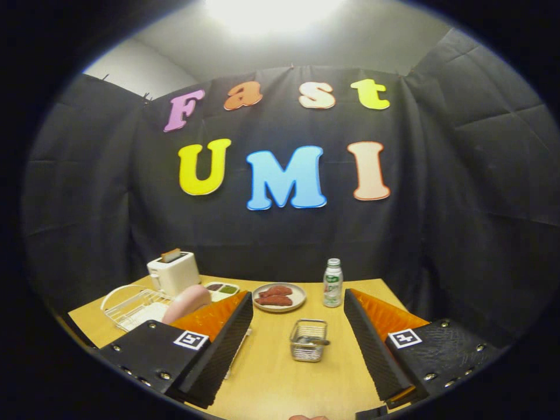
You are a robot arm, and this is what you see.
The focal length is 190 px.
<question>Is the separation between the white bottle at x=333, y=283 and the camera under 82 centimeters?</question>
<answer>Yes</answer>
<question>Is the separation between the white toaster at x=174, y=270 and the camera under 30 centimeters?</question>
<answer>No</answer>
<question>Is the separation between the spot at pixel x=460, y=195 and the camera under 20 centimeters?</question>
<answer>No</answer>
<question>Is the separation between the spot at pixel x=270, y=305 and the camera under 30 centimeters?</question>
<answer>No</answer>
